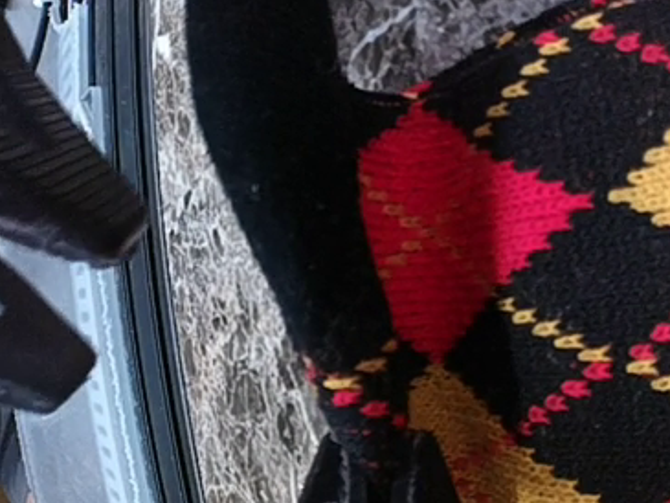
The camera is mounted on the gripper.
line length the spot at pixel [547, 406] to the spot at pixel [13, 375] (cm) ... 7
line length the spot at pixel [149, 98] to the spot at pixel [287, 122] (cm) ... 14
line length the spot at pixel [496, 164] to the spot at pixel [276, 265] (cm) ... 3
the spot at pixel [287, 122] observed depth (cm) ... 8
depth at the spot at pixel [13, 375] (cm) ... 7
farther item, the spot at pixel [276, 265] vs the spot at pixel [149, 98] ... spot at pixel [149, 98]
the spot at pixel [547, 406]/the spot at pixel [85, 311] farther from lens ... spot at pixel [85, 311]
